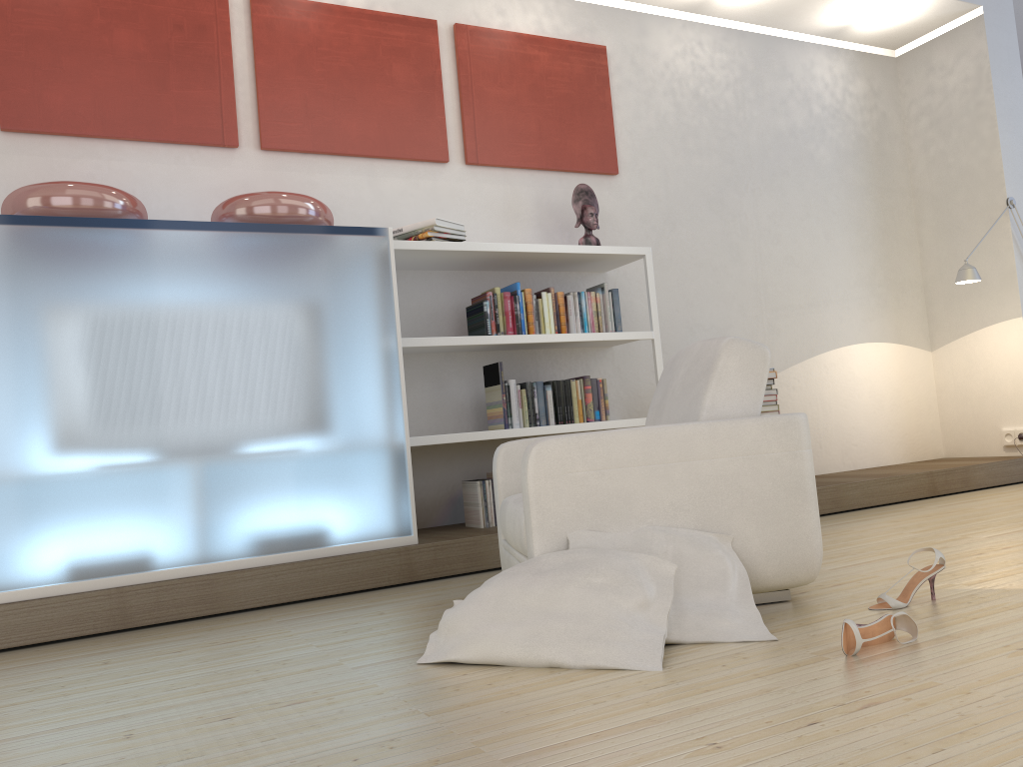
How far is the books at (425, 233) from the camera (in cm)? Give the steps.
Edges: (393, 232), (465, 233)
Real size ≈ 36.8 cm
Apparent size = √((465 − 393)² + (233 − 232)²) = 72 px
Focal length ≈ 890 px
Depth = focal length × real size / apparent size = 890 × 36.8 / 72 = 454.9 cm
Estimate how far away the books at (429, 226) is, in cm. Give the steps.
Edges: (393, 230), (465, 230)
Real size ≈ 37.0 cm
Apparent size = 465 − 393 = 72 px
Depth = focal length × real size / apparent size = 890 × 37.0 / 72 = 457.4 cm
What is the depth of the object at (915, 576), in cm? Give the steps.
Edges: (933, 547), (883, 609)
Real size ≈ 23.1 cm
Apparent size = √((933 − 883)² + (609 − 547)²) = 80 px
Depth = focal length × real size / apparent size = 890 × 23.1 / 80 = 257.0 cm
